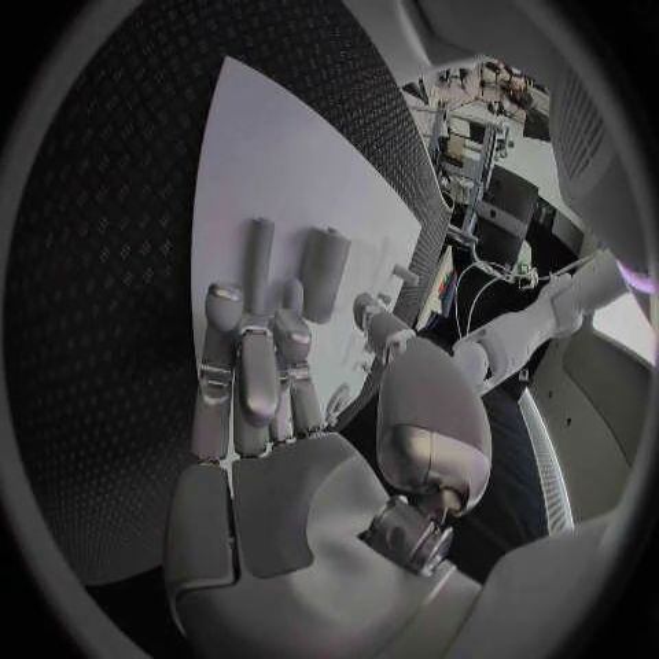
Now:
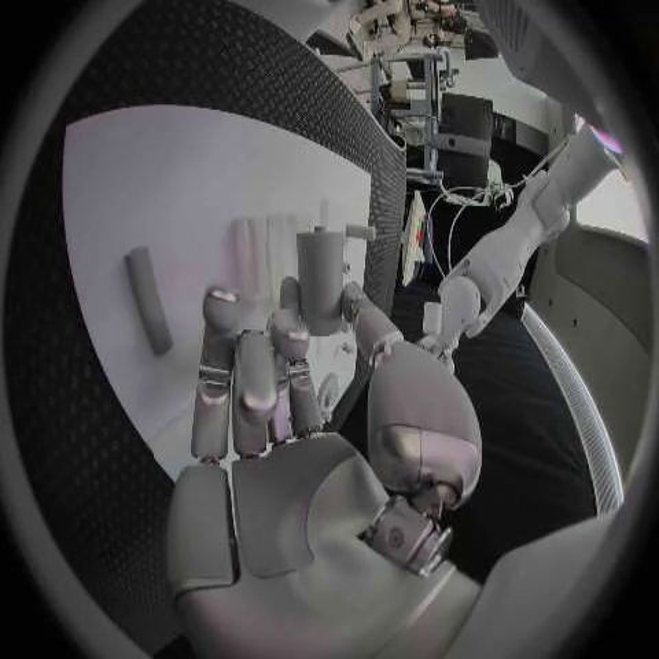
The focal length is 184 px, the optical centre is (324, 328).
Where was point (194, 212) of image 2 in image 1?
[303, 207]
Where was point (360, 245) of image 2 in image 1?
[398, 283]
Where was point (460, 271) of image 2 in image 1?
[476, 337]
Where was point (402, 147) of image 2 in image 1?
[451, 207]
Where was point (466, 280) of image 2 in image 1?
[479, 347]
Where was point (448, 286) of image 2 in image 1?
[462, 346]
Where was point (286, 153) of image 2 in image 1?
[373, 189]
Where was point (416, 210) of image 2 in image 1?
[445, 264]
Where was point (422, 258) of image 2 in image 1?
[439, 310]
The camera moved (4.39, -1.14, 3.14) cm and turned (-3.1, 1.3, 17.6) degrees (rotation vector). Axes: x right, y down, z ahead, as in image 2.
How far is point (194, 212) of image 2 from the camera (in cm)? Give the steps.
In image 1: (303, 207)
Lens distortion: too large to triangulate
Depth ≈ 9.3 cm
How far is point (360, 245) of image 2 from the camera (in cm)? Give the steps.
In image 1: (398, 283)
Lens distortion: too large to triangulate
Depth ≈ 31.6 cm
